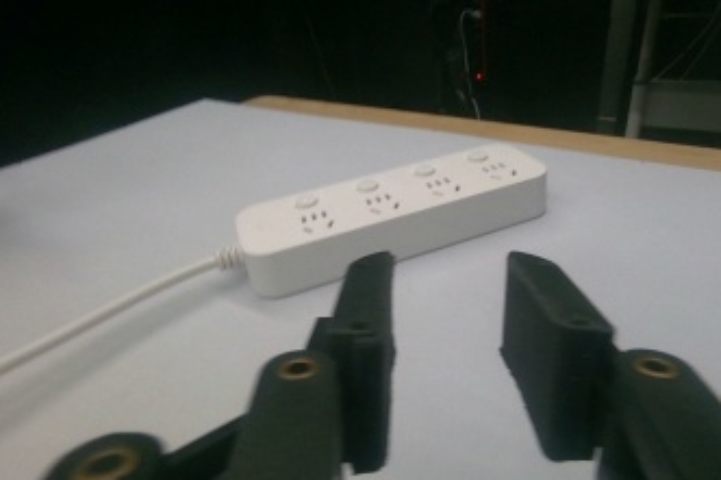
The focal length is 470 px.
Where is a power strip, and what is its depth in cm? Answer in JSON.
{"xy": [407, 211], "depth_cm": 28.6}
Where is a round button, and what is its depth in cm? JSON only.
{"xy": [305, 200], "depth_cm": 30.6}
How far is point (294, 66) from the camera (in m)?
1.616
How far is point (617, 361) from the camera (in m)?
0.070
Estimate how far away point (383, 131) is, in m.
0.512
